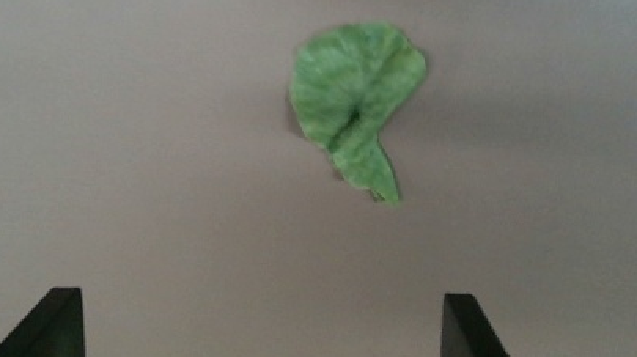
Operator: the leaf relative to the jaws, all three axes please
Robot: Roughly 5.2 cm to the right, 5.2 cm up and 30.7 cm forward.
